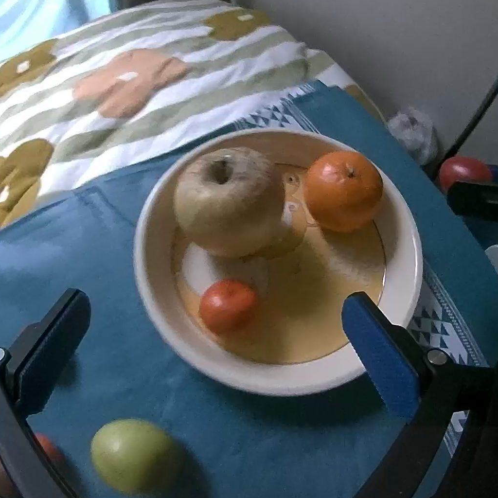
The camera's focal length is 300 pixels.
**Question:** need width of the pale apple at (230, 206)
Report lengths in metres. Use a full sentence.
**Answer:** For the pale apple at (230, 206), the width is 0.069 metres.

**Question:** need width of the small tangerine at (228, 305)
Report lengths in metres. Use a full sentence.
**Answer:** For the small tangerine at (228, 305), the width is 0.036 metres.

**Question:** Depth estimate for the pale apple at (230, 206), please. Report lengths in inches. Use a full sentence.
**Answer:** The pale apple at (230, 206) lies at roughly 6.6 inches from the camera.

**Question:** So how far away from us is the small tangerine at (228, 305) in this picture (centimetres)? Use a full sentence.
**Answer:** The small tangerine at (228, 305) has a depth from the camera of 16.3 centimetres.

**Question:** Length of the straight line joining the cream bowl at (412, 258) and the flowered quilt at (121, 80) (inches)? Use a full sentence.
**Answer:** distance from the cream bowl at (412, 258) to the flowered quilt at (121, 80) is roughly 27.8 inches

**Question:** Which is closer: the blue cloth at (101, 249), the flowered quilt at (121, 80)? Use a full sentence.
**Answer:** Of the blue cloth at (101, 249) and the flowered quilt at (121, 80), the lower depth value goes to the blue cloth.

